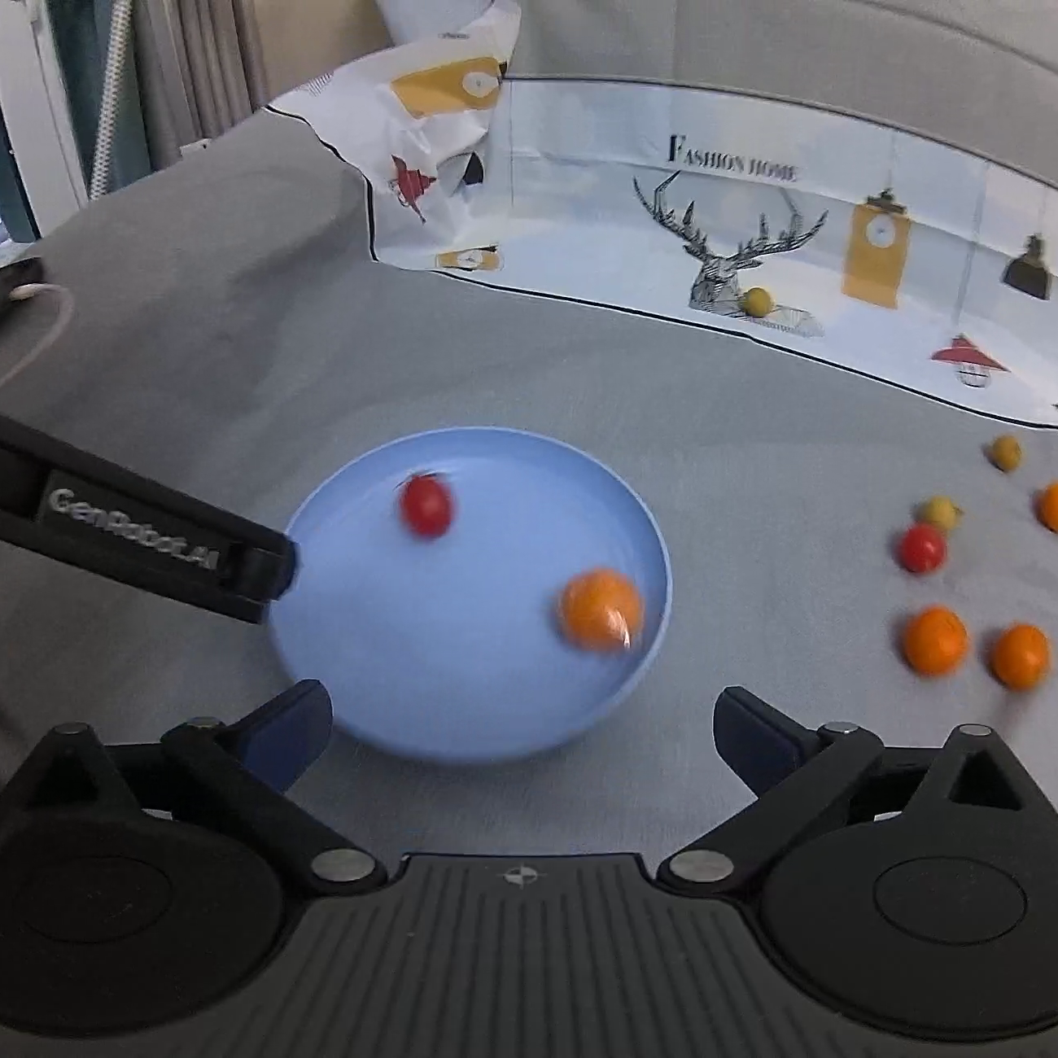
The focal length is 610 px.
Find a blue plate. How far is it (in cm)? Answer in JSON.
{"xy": [400, 692], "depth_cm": 26.7}
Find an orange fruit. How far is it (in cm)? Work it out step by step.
Location: (601, 609)
Endpoints: (557, 610), (644, 610)
Apparent size = 644 - 557 = 87 px
Actual size ≈ 4.0 cm
Depth = focal length · actual size / apparent size = 610 · 4.0 / 87 = 28.0 cm
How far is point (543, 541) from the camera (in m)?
0.32
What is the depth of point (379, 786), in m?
0.24
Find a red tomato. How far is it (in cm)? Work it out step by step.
Location: (426, 505)
Endpoints: (426, 473), (426, 539)
Apparent size = 539 - 473 = 66 px
Actual size ≈ 3.5 cm
Depth = focal length · actual size / apparent size = 610 · 3.5 / 66 = 32.3 cm
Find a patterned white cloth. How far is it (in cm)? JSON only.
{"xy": [774, 219], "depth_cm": 48.9}
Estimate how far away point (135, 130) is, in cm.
56.5
